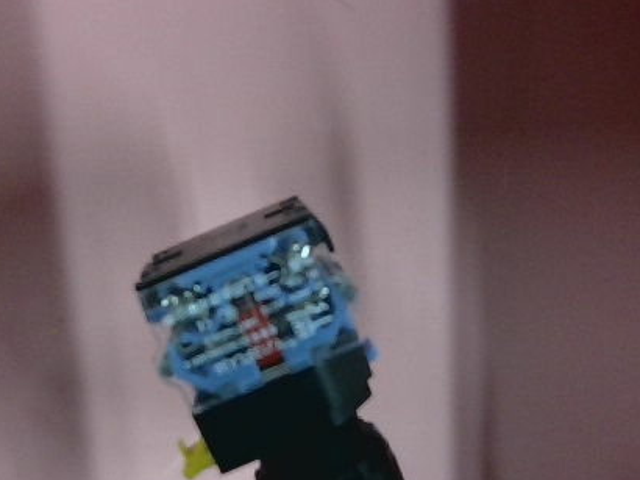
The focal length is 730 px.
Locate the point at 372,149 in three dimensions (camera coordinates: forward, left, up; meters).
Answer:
(0.189, -0.013, 0.023)

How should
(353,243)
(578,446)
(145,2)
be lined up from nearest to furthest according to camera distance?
1. (145,2)
2. (353,243)
3. (578,446)

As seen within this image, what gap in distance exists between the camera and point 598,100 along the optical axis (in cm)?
19.7

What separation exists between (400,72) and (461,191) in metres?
0.04

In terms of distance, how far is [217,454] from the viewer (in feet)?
0.41

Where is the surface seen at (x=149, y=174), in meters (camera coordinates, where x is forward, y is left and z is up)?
(0.180, 0.043, 0.016)

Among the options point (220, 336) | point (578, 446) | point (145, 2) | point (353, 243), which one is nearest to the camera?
point (220, 336)

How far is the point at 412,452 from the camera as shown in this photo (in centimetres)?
20.9

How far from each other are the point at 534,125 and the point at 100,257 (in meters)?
0.12

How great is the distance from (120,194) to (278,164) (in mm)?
40

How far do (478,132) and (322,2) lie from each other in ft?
0.17

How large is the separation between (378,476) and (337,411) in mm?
16

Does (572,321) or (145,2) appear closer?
(145,2)

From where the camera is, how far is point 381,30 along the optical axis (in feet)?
0.60

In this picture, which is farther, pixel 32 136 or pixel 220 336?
pixel 32 136

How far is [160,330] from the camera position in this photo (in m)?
0.12

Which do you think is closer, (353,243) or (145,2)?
(145,2)

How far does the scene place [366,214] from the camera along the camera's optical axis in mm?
192

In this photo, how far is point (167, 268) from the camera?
124mm

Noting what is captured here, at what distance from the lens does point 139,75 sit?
0.17 meters

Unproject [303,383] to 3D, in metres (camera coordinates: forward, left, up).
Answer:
(0.124, 0.003, -0.025)

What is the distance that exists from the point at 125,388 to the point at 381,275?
74 millimetres

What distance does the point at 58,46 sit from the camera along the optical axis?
0.17 m
